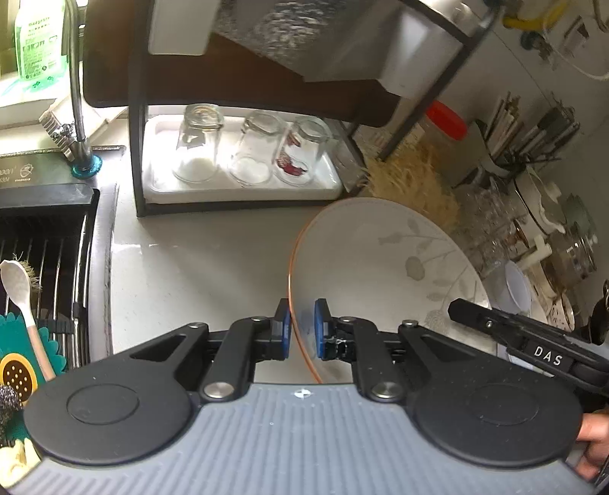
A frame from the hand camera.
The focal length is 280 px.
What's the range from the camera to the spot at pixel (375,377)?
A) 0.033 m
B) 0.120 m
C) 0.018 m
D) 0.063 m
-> D
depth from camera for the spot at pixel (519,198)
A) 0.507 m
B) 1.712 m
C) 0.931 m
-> A
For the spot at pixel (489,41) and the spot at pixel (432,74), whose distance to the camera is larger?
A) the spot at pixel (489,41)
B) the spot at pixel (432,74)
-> A
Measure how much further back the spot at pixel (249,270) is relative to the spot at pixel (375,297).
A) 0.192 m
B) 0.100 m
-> B
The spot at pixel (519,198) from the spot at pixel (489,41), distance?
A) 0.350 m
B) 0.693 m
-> A
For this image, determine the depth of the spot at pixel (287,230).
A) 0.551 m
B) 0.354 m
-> B
